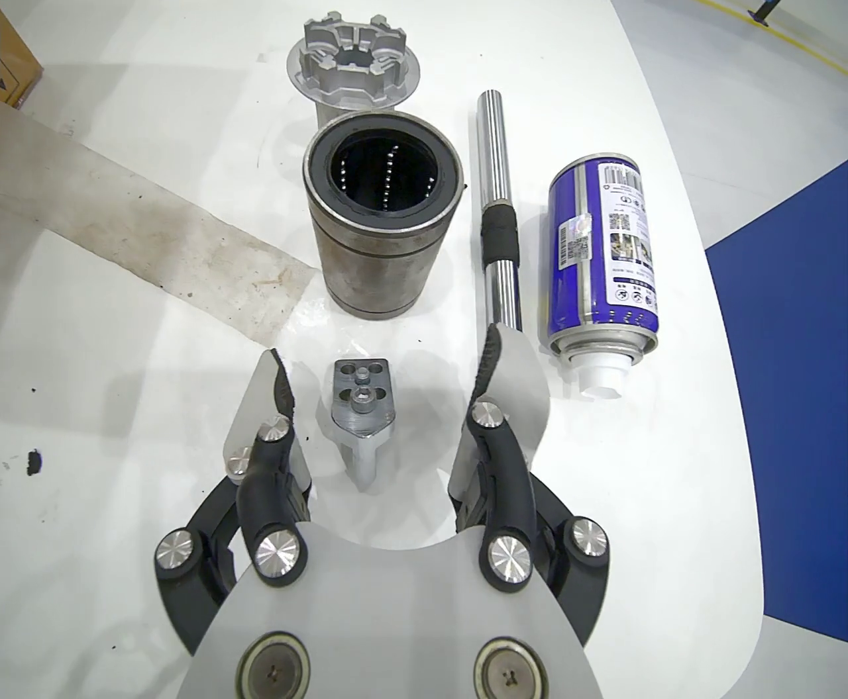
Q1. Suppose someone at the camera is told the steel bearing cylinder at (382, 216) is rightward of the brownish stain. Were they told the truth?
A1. yes

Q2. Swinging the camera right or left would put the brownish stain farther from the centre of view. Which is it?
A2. right

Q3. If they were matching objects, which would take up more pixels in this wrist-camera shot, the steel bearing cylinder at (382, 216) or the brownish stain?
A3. the steel bearing cylinder

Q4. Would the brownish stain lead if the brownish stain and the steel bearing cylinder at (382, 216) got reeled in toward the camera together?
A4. no

